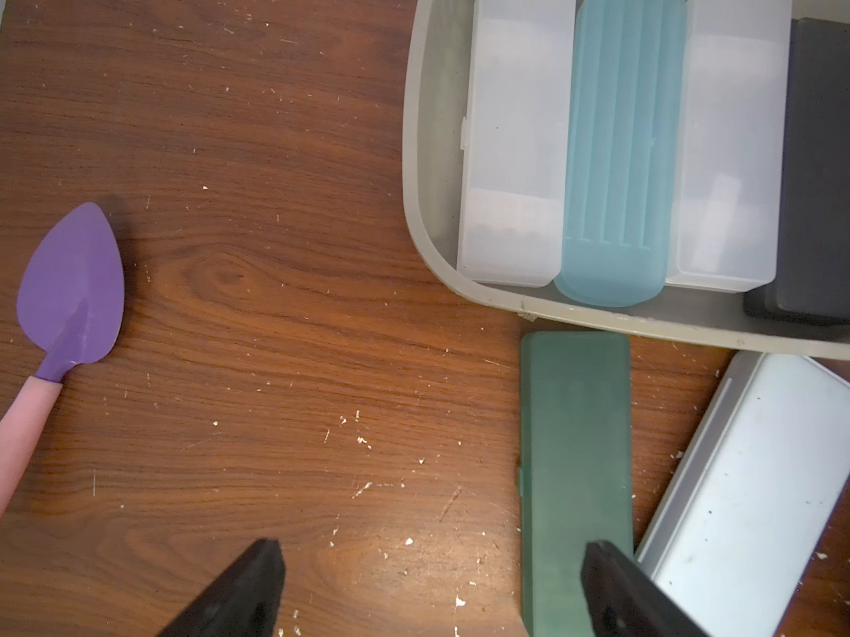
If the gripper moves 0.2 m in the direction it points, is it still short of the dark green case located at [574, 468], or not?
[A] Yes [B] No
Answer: [B]
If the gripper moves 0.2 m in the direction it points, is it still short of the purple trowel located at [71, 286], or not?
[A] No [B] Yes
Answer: [A]
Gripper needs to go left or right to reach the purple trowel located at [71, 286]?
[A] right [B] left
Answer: [B]
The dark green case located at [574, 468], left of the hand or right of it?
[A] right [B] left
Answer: [A]
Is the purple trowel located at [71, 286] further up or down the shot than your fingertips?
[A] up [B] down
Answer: [A]
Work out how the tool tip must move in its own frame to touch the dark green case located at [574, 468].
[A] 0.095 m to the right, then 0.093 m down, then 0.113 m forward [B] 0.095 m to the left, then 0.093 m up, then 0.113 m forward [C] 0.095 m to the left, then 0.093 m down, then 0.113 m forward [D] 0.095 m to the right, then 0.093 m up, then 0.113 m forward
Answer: [A]
